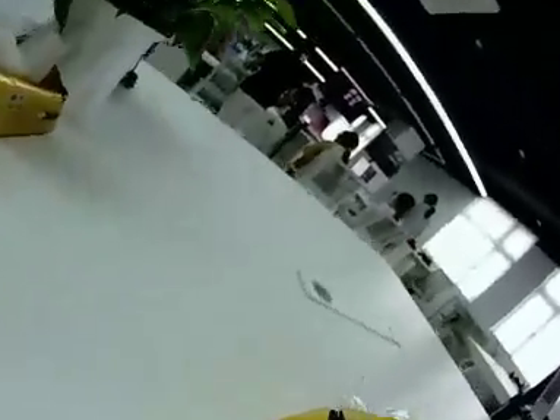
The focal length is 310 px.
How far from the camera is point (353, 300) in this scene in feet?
1.76

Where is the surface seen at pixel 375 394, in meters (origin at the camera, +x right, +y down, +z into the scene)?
(0.112, 0.226, 0.320)

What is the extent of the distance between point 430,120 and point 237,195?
593.0cm

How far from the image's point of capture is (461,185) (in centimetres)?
575.5

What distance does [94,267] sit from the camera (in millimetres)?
190

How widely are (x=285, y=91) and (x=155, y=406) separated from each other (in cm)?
284.3

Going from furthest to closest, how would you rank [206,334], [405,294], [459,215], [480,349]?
[459,215] → [480,349] → [405,294] → [206,334]

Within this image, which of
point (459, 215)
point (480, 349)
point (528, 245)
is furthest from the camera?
point (459, 215)

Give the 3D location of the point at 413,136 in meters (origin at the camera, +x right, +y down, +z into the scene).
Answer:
(2.926, -1.759, 6.473)

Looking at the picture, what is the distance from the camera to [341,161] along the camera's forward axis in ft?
8.50

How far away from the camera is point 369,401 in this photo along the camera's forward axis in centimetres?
29.9

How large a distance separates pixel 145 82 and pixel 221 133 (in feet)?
0.80

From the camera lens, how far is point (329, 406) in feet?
0.81

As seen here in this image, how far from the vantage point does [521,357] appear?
3278 mm

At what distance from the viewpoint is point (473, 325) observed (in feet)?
13.22

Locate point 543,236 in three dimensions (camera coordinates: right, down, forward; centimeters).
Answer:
(446.3, 24.9, 390.2)

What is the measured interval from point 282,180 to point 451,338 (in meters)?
4.74

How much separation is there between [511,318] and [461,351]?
1.04m

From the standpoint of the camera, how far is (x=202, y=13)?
0.968 feet

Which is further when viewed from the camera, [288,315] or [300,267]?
[300,267]

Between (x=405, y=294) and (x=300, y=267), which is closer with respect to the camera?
(x=300, y=267)

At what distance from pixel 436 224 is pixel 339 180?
158.69 inches
